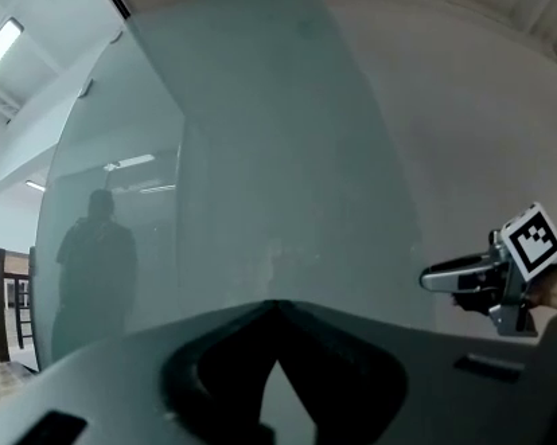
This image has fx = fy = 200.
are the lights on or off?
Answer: they're on
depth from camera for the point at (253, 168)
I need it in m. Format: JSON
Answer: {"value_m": 0.376}
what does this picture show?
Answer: a wide-angle view from a gripper facing a greenish glass panel, with a person's dark reflection on the left and another gripper with a square black-and-white marker on the right.
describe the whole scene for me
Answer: a dark two-fingered gripper points at a large greenish glass panel against a pale wall, and the glass reflects a person and some ceiling lights. on the right, a hand is by a second gripper that carries a black-and-white marker. off to the left there's a bright room with some dark wooden furniture.
